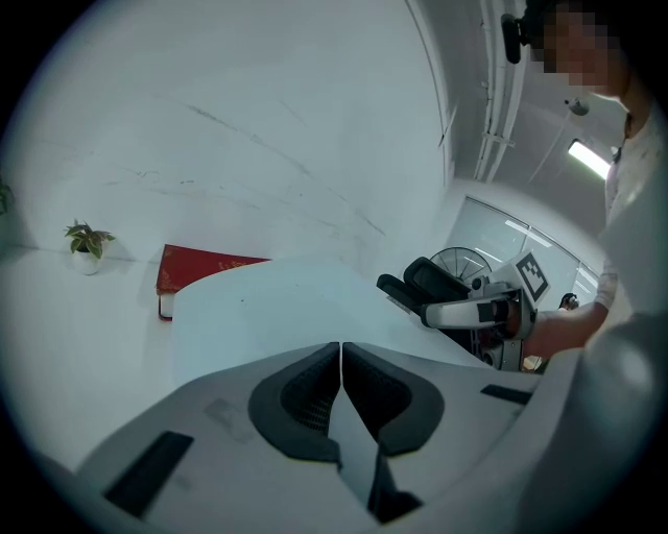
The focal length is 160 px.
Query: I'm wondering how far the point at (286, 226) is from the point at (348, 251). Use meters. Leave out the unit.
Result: 0.369
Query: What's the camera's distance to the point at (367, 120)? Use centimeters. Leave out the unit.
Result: 42.6
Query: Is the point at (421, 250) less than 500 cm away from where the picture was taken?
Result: yes
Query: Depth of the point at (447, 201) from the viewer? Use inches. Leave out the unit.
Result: 79.5
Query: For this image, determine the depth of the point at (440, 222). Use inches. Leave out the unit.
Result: 82.2
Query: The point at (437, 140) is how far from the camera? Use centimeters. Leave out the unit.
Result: 94.0
